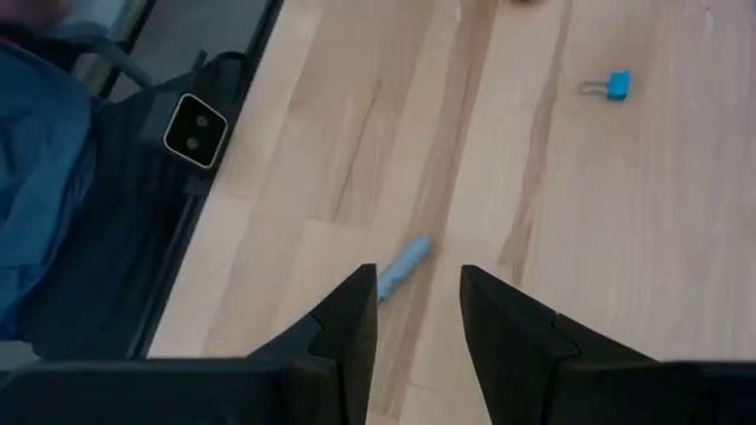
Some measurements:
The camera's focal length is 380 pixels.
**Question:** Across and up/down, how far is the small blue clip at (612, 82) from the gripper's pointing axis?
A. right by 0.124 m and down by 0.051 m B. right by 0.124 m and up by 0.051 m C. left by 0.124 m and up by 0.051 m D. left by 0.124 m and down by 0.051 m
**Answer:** B. right by 0.124 m and up by 0.051 m

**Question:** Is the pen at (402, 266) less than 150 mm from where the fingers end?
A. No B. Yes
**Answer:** B. Yes

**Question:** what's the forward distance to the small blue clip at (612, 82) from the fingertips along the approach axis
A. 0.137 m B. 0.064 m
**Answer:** A. 0.137 m

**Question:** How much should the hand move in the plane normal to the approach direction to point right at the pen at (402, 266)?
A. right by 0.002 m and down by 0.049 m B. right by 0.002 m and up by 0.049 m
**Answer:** A. right by 0.002 m and down by 0.049 m

